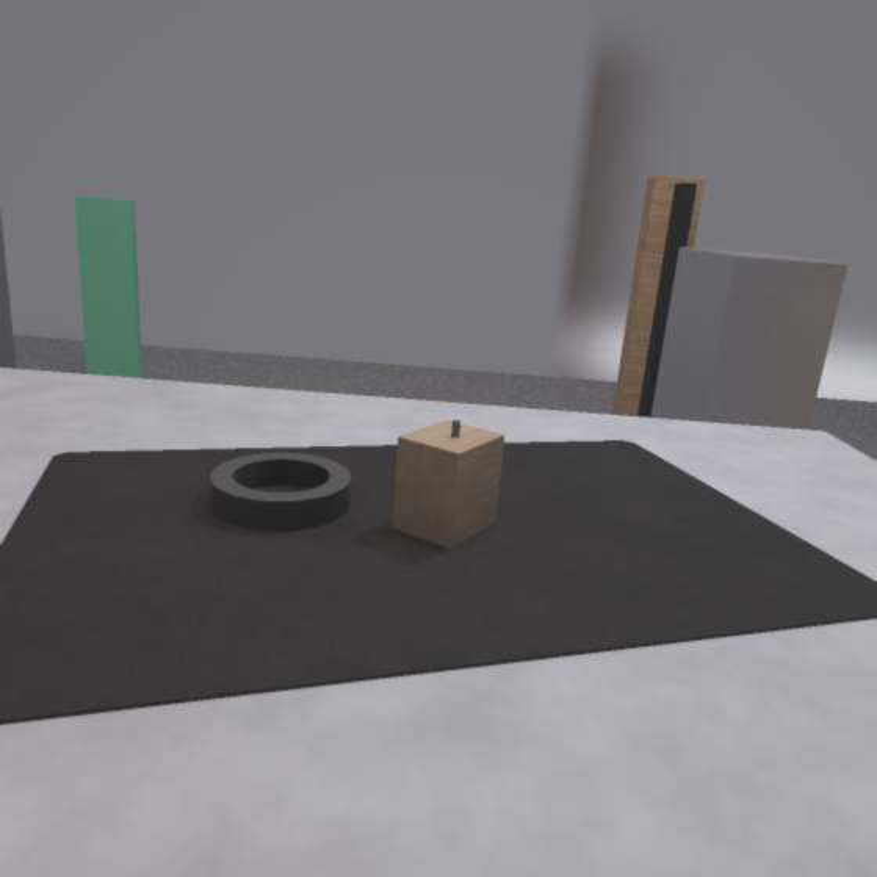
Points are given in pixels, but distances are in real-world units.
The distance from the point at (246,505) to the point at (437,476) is 14.1 cm.
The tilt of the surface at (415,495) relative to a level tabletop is 90 degrees.
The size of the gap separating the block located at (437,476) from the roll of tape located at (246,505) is 4.3 cm.
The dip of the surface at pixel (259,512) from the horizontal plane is 90 degrees.
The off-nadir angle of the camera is 73 degrees.
